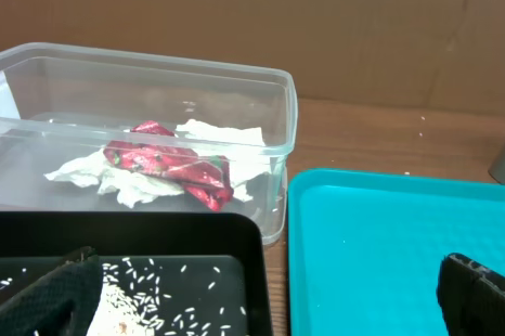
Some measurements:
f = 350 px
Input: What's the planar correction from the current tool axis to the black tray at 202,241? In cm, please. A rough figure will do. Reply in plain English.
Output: To line the gripper up with the black tray at 202,241 in its own frame, it should move 6 centimeters left and 13 centimeters down.
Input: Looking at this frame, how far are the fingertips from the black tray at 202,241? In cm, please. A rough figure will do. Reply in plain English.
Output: From the end effector fingertips to the black tray at 202,241 it is 21 centimeters.
